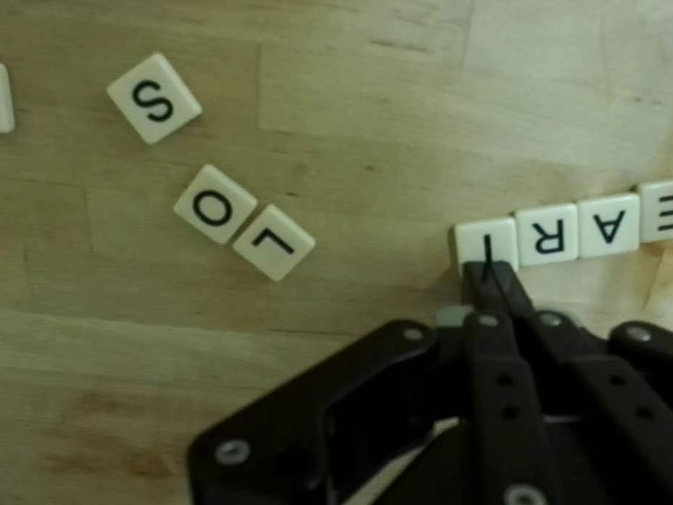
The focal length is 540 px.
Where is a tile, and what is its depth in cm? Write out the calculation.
Position in the image: (151, 94)
Edge pixels: (127, 119), (182, 80)
Size in pixels = √((182 - 127)² + (119 - 80)²) = 67 px
True size ≈ 1.9 cm
Distance = focal length · true size / size in pixels = 540 · 1.9 / 67 = 15.3 cm
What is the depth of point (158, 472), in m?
0.206
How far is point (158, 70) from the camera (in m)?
0.144
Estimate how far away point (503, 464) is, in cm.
7.4
